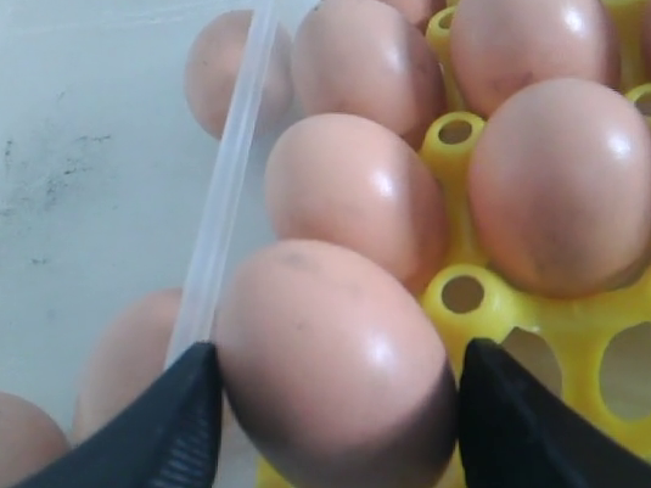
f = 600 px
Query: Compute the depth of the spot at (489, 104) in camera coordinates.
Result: 155 mm, roughly.
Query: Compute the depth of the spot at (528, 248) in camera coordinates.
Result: 124 mm, roughly.
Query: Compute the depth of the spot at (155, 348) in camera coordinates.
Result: 166 mm, roughly.
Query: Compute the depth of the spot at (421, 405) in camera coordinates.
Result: 101 mm, roughly.
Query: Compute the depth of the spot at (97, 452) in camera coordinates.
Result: 81 mm, roughly.
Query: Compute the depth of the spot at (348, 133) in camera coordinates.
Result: 138 mm, roughly.
